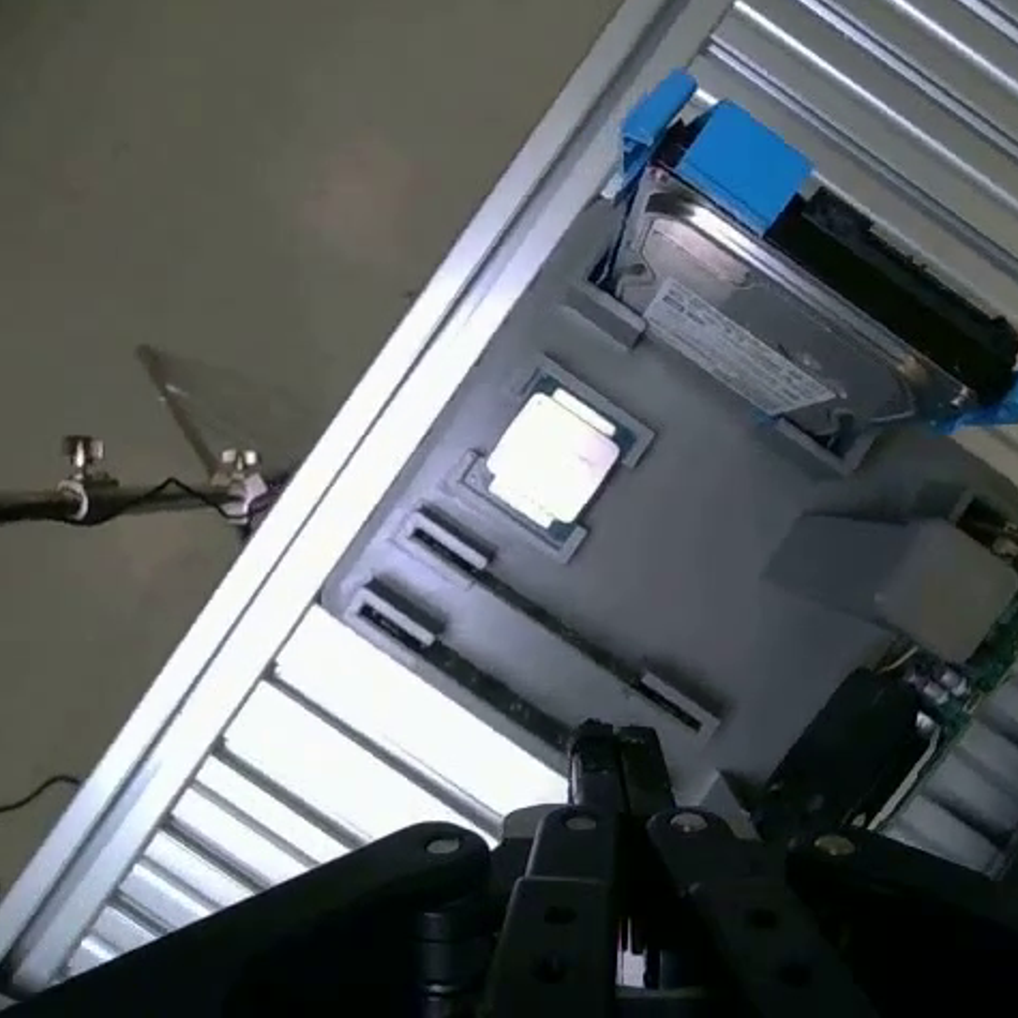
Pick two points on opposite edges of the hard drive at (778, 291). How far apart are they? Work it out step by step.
Real size ≈ 9.8 cm
Endpoints: (635, 193), (955, 412)
Size in the image = sqrt((955 - 635)^2 + (412 - 193)^2) = 388 px
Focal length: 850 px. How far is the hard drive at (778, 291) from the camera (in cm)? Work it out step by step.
Depth = focal length * real size / size in the image = 850 * 9.8 / 388 = 21.5 cm
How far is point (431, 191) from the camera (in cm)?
118.7
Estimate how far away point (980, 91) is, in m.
0.353
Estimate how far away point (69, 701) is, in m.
1.192
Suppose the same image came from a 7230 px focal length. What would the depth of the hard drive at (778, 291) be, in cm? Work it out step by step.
Depth = focal length * real size / size in the image = 7230 * 9.8 / 388 = 182.6 cm
